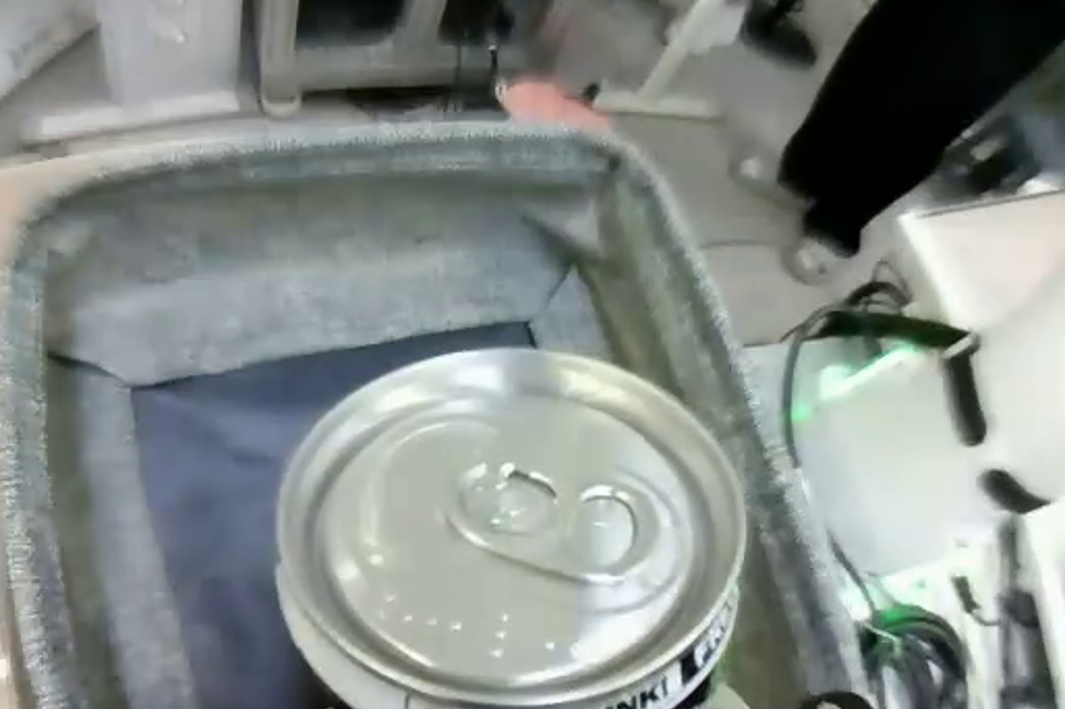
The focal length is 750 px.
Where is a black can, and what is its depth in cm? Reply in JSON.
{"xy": [510, 548], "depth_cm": 9.9}
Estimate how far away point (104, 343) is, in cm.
24.2
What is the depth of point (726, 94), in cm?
166.4
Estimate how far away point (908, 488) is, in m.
0.410
